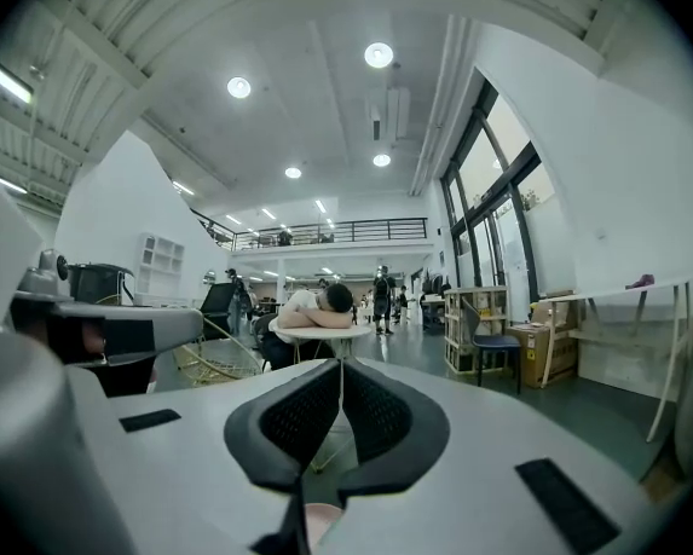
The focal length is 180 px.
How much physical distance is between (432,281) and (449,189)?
2.703 metres

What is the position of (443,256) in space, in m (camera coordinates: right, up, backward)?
(2.622, 0.538, -4.590)

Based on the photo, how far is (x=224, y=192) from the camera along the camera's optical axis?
245.45 inches

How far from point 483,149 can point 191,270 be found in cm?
661.7

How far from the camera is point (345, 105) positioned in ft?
10.955

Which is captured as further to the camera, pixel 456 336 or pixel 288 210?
pixel 288 210

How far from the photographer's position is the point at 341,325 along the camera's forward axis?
0.905m

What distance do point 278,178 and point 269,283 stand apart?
150.23 inches

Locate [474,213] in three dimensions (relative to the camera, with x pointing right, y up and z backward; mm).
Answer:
(2651, 1294, -3184)

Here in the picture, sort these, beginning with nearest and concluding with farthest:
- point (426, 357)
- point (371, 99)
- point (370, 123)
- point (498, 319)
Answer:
point (498, 319) → point (426, 357) → point (371, 99) → point (370, 123)

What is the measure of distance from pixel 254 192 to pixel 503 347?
790.3cm

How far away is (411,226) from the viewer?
221.02 inches

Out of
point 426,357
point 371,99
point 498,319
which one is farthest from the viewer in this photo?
point 371,99

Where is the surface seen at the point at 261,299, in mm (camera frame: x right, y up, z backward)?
(-3045, -805, -6218)

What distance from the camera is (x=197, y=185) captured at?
5.493 metres

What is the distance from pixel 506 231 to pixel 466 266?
156.4cm

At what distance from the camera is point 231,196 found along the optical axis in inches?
246.10

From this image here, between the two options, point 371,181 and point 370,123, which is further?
point 371,181

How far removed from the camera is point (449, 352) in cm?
190.8

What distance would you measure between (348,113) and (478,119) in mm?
2965

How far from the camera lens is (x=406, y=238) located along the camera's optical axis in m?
5.534

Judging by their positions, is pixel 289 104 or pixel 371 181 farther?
pixel 371 181

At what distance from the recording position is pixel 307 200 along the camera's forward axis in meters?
6.199
